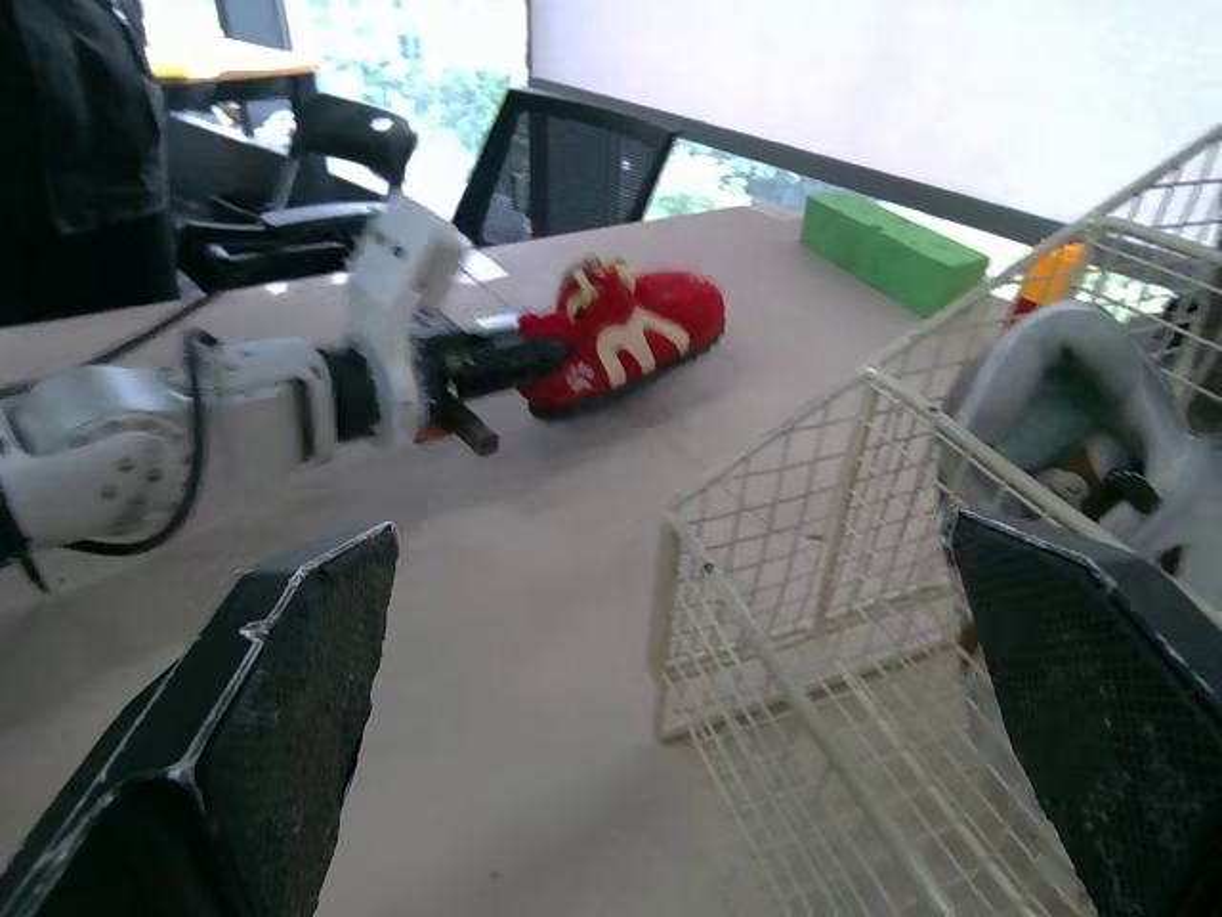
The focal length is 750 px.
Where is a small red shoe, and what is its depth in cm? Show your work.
Position in the image: (631, 325)
Opposite edges: (578, 263), (642, 383)
Apparent span = √((642 − 578)² + (383 − 263)²) = 136 px
Actual span ≈ 7.6 cm
Distance from the camera = focal length × actual span / apparent span = 750 × 7.6 / 136 = 41.9 cm
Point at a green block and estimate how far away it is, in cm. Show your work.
Position in the image: (923, 268)
Opposite edges: (871, 286), (904, 221)
Apparent span = √((904 − 871)² + (286 − 221)²) = 73 px
Actual span ≈ 6.3 cm
Distance from the camera = focal length × actual span / apparent span = 750 × 6.3 / 73 = 64.7 cm
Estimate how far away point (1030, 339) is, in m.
0.171
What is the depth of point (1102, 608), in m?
0.070
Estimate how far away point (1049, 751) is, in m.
0.079
